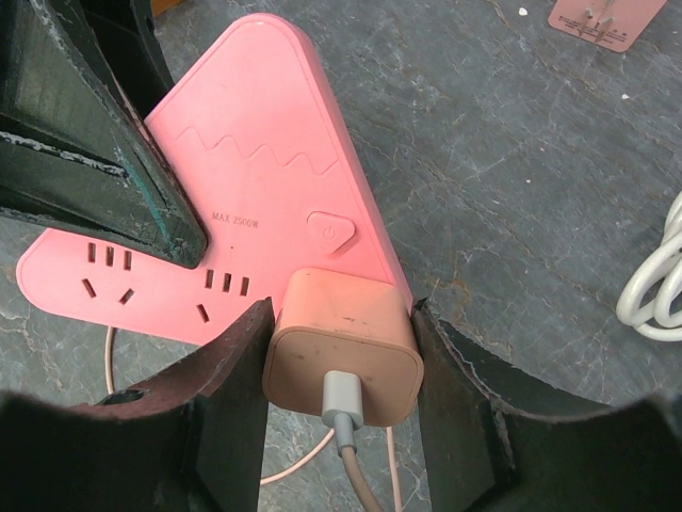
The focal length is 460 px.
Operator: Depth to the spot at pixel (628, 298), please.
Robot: 0.236 m
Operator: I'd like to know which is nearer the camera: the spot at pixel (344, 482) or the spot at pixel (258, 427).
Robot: the spot at pixel (258, 427)
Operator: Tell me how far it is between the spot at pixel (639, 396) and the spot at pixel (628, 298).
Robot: 0.082 m
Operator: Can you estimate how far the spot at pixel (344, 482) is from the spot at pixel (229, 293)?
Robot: 0.173 m
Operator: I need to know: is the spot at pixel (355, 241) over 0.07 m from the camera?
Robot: yes
